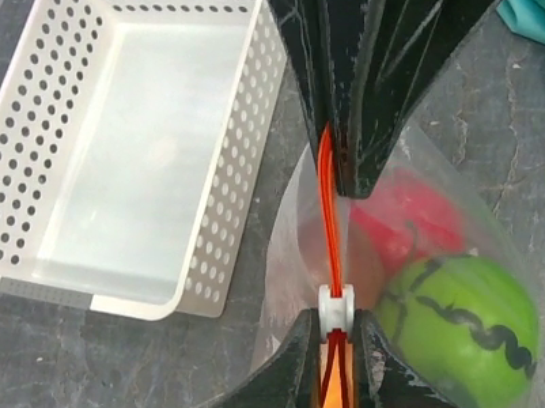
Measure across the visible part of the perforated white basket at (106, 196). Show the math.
True span: about 21.4 cm
Edge pixels: (2, 88), (262, 153)
Span in pixels = sqrt((262 - 2)^2 + (153 - 88)^2) = 268 px
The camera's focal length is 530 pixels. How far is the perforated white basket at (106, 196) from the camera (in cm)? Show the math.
Distance = focal length * true span / span in pixels = 530 * 21.4 / 268 = 42.3 cm
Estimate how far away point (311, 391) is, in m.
0.095
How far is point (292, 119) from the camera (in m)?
0.451
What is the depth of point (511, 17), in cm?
42.1
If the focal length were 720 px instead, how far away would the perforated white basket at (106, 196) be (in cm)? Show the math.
Distance = focal length * true span / span in pixels = 720 * 21.4 / 268 = 57.5 cm
